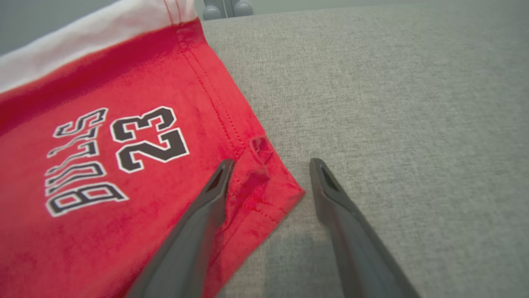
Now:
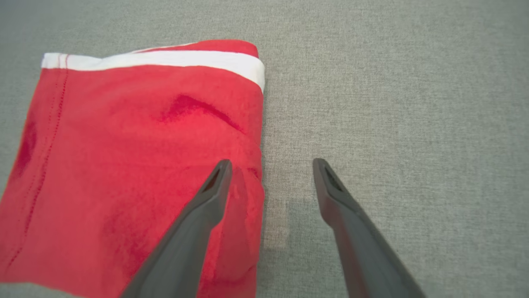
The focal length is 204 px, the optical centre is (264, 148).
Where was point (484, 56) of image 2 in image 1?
[434, 105]
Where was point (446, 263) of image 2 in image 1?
out of view
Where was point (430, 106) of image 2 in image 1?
[372, 199]
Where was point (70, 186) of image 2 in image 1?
out of view
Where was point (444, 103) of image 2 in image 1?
[391, 190]
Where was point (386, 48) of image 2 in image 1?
[295, 112]
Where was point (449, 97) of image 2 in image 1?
[397, 177]
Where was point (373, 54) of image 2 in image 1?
[278, 122]
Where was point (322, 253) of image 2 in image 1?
out of view
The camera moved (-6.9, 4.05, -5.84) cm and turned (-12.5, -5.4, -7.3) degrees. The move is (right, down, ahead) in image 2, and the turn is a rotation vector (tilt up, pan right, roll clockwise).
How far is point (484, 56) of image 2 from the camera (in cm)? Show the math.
In image 1: (434, 105)
Lens distortion: too large to triangulate
Depth: about 15.7 cm
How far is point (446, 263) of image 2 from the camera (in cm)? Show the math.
In image 1: out of view, so can't triangulate
Depth: about 12.4 cm
